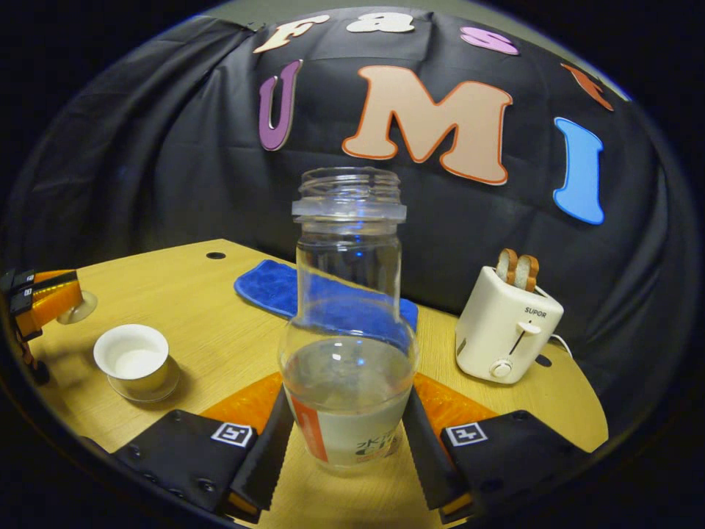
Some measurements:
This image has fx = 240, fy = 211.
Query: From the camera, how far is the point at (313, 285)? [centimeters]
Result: approximately 8.2 cm
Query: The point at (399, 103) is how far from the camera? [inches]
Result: approximately 16.8 in
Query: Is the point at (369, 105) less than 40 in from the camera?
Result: yes
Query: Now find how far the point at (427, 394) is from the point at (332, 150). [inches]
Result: approximately 23.3 in
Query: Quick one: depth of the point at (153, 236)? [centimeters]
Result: approximately 82.9 cm
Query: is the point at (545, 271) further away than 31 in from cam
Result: no
